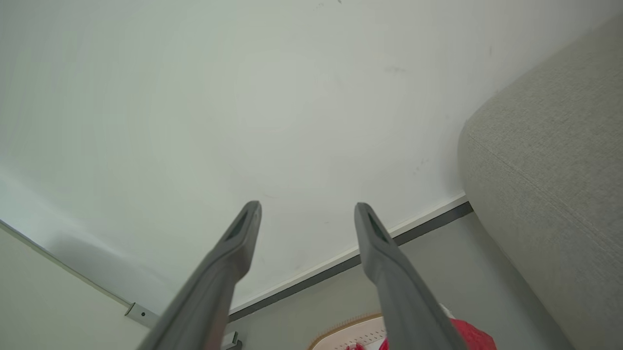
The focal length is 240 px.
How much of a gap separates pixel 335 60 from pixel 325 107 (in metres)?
0.096

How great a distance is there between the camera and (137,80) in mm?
520

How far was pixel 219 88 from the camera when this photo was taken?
51.7cm

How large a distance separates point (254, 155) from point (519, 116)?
0.513 meters

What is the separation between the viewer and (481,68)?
0.456m

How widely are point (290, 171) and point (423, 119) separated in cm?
33.9

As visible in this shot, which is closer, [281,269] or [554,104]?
[554,104]

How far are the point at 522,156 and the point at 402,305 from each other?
0.311 metres

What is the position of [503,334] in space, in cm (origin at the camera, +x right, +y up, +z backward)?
(36.9, -26.4, -41.8)

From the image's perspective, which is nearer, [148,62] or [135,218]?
[148,62]

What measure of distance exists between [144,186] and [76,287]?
1.277 feet

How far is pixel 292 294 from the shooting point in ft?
2.934

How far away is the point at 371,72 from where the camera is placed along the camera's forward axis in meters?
0.479

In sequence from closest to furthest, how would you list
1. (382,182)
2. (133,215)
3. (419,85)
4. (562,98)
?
(562,98), (419,85), (382,182), (133,215)

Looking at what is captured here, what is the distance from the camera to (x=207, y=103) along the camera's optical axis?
537 mm

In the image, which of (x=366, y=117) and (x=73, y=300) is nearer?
(x=366, y=117)

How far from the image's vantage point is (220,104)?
53.7 cm

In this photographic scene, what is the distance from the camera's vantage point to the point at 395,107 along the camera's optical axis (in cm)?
51.2

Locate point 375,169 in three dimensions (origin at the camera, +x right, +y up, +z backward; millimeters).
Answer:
(174, 64, -598)

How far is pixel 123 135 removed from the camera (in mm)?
596

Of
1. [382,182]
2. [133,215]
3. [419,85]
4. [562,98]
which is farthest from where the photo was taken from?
[133,215]

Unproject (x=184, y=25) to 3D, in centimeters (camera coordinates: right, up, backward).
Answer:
(-24.2, 33.6, -45.5)
